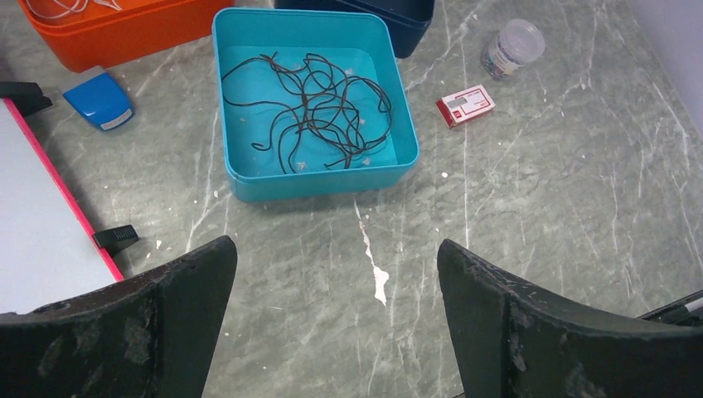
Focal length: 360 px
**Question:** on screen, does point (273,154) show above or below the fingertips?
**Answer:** above

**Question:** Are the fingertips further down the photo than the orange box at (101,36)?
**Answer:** yes

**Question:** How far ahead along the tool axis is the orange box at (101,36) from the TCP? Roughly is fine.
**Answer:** ~24 centimeters

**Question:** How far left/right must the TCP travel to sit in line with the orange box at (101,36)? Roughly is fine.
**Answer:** left by 22 centimeters

